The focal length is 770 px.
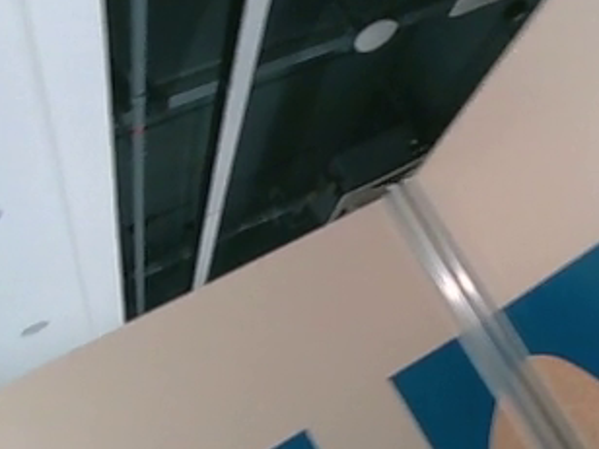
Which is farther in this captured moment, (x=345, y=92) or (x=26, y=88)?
(x=345, y=92)

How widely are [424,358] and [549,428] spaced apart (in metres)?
0.159

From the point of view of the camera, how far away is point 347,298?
0.856m

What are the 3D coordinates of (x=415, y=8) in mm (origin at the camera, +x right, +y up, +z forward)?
(540, 995, 3548)

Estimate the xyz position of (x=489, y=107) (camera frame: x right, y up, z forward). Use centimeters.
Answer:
(18.1, 11.1, 72.0)

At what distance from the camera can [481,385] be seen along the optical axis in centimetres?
84.5

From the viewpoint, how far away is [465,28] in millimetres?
4015

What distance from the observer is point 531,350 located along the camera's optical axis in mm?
819

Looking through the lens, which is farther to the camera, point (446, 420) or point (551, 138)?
point (446, 420)

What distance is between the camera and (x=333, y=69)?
4.181m

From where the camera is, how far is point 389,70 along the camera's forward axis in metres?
4.551

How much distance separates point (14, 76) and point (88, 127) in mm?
441

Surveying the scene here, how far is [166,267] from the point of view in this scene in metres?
5.157

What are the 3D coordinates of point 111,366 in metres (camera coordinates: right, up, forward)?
(-0.184, -0.142, 0.785)

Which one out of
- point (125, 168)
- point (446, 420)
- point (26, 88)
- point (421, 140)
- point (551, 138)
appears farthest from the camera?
point (421, 140)

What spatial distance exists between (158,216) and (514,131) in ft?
12.578

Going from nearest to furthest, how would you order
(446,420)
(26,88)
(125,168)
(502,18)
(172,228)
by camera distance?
(446,420) < (26,88) < (125,168) < (502,18) < (172,228)

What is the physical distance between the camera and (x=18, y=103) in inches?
91.31

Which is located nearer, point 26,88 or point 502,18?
point 26,88

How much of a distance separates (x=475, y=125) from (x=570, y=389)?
30.1 cm

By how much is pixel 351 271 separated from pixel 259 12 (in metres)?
1.743

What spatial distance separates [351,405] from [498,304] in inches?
7.93

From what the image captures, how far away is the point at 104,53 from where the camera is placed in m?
2.330
